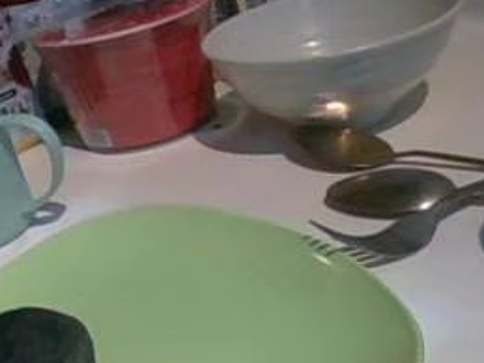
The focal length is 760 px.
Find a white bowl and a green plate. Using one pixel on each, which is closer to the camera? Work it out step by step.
White bowl: pixel (372, 60), depth ≈ 40.3 cm
Green plate: pixel (260, 362), depth ≈ 29.8 cm
Depths: 29.8 < 40.3
Closer: green plate
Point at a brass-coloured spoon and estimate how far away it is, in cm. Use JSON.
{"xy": [393, 191], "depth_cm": 38.1}
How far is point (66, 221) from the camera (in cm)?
44.3
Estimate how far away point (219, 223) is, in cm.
37.2
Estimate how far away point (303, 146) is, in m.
0.441
